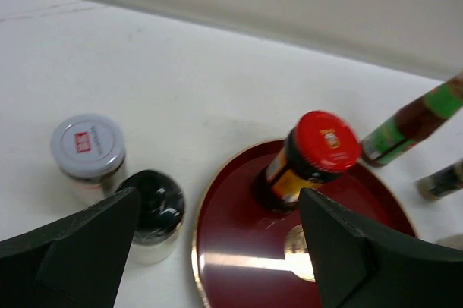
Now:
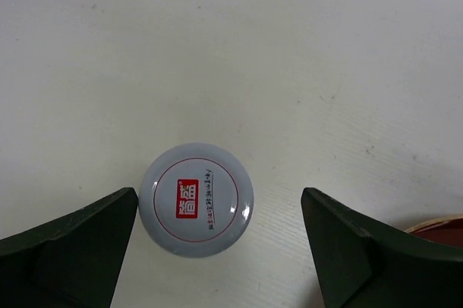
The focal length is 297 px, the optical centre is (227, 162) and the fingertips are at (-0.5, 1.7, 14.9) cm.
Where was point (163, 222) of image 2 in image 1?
[69, 156]
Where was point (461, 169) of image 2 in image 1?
[263, 123]
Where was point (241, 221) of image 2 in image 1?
[118, 150]
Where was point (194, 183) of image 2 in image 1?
[85, 133]
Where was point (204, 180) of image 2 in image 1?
[90, 131]
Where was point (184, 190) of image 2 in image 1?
[79, 138]
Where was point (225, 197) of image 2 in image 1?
[106, 138]
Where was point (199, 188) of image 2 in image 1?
[88, 136]
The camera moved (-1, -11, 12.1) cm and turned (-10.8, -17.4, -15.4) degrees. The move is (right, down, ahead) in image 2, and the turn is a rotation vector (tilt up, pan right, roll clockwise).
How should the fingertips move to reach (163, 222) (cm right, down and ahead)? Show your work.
In image 1: (69, 156)
Lens distortion: small
Corrected for the turn = (69, 156) rotated by (10.8, 17.4, 15.4) degrees = (181, 75)
Parallax in y = 75 − 222 = -147 px
Pixels from centre = 75 − 162 = -87 px
Depth = (focal length × move down − pixels from centre × move ahead) ÷ parallax = (297 × (-11) − (-87) × 12.1) ÷ (-147) = (-3267 − (-1052.7)) ÷ (-147) = -2214.3 ÷ (-147) = 15.1 cm
Right of the camera = (x − centre x) × depth ÷ focal length = (163 − 227) × 15.1 ÷ 297 = -3.3 cm
Down from the camera = (y − centre y) × depth ÷ focal length = (222 − 162) × 15.1 ÷ 297 = 3.1 cm
Offset = (right, down, depth) − fingertips = (-3.3, 3.1, 15.1) − (-0.5, 1.7, 14.9) = (-2.8, 1.4, 0.2) cm
Between the fingers? maybe
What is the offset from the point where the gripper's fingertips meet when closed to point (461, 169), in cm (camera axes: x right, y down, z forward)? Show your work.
In image 1: (263, 123)
Lens distortion: small
Corrected for the turn = (263, 123) rotated by (10.8, 17.4, 15.4) degrees = (383, 83)
Parallax in y = 83 − 169 = -86 px
Pixels from centre = 83 − 162 = -79 px
Depth = (focal length × move down − pixels from centre × move ahead) ÷ parallax = (297 × (-11) − (-79) × 12.1) ÷ (-86) = (-3267 − (-955.9)) ÷ (-86) = -2311.1 ÷ (-86) = 26.9 cm
Right of the camera ≈ 21.6 cm
Down from the camera ≈ 0.7 cm
Offset = (right, down, depth) − fingertips = (21.6, 0.7, 26.9) − (-0.5, 1.7, 14.9) = (22.1, -1.0, 12.0) cm
Between the fingers? no
